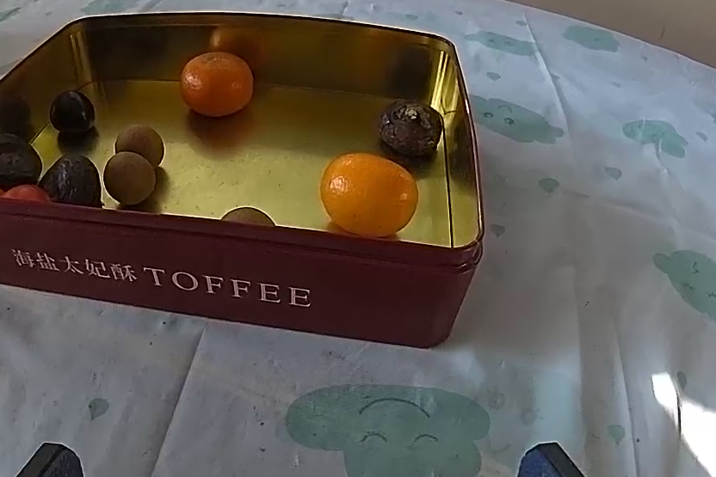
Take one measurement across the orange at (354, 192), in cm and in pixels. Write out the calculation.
Real size ≈ 4.0 cm
Endpoints: (320, 187), (416, 203)
Size in the image = √((416 - 320)² + (203 - 187)²) = 97 px
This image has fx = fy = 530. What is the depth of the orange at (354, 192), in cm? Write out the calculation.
Depth = focal length × real size / size in the image = 530 × 4.0 / 97 = 21.9 cm
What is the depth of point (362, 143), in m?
0.276
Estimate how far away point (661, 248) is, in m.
0.233
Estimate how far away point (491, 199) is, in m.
0.252
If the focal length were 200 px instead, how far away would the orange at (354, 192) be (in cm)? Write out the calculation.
Depth = focal length × real size / size in the image = 200 × 4.0 / 97 = 8.2 cm
